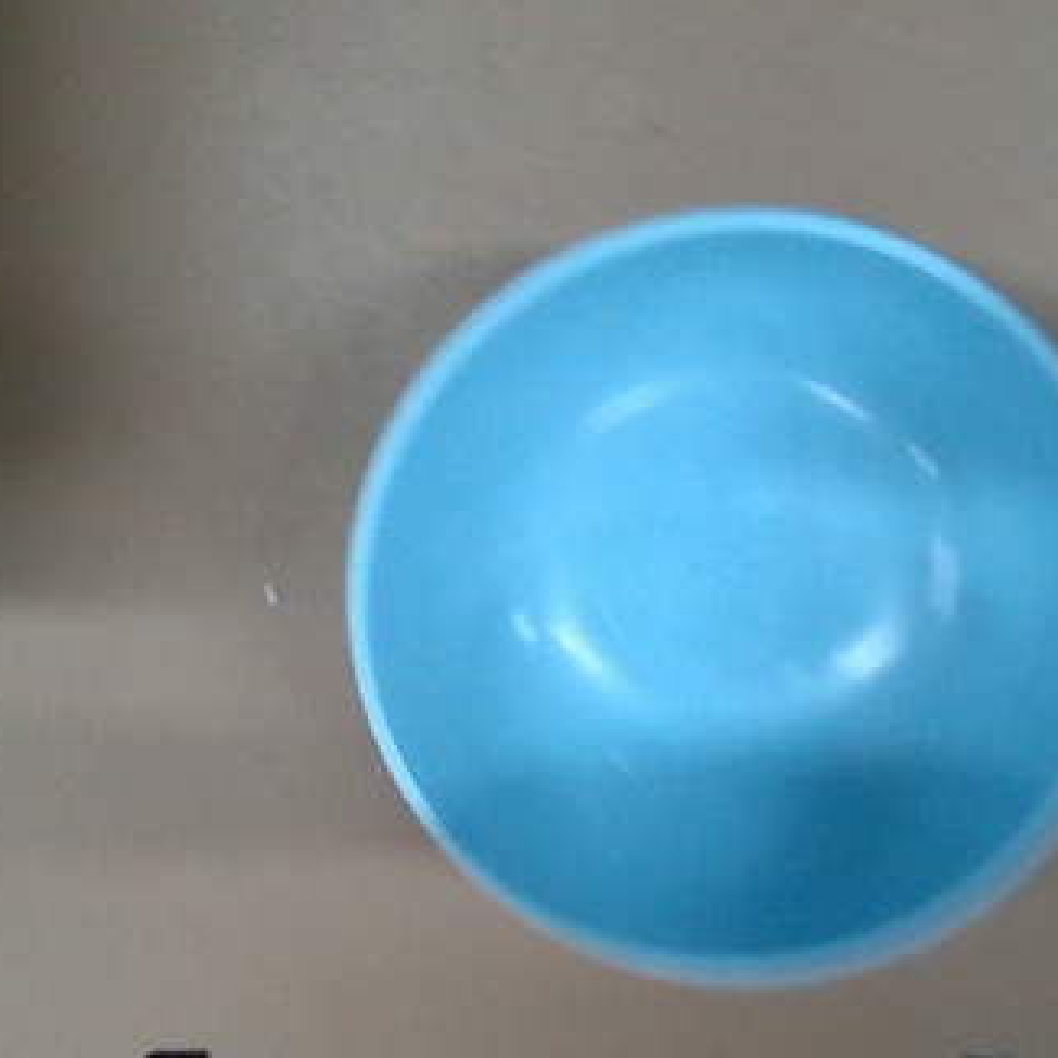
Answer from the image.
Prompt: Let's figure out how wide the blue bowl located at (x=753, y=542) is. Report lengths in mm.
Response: 142 millimetres

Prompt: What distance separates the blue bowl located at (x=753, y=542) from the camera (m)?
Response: 0.259 metres

